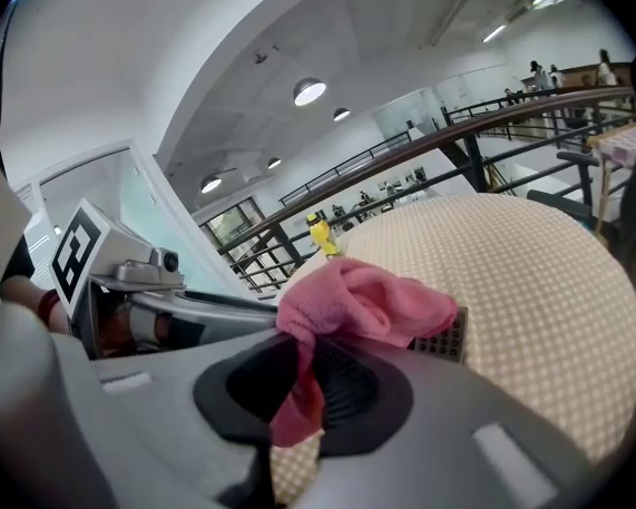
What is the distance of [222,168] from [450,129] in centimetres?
530.5

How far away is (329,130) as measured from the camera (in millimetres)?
5471

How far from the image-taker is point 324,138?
5.649 metres

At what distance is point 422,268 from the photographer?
405 mm

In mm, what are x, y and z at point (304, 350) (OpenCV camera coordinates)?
(-8, 59, 97)

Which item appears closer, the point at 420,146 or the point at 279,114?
the point at 420,146

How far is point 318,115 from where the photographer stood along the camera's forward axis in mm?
4710

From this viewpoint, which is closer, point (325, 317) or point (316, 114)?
point (325, 317)

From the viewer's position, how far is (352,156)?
5882 mm

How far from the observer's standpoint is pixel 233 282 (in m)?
1.627

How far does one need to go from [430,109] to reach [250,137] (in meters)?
6.840

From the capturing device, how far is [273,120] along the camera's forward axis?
433.1 centimetres

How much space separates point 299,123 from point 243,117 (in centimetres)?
207.9

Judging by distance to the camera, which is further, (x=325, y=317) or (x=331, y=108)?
(x=331, y=108)

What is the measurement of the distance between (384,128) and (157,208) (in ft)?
24.199

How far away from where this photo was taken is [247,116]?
3540mm

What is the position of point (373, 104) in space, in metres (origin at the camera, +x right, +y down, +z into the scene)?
(2.052, -5.356, 4.611)
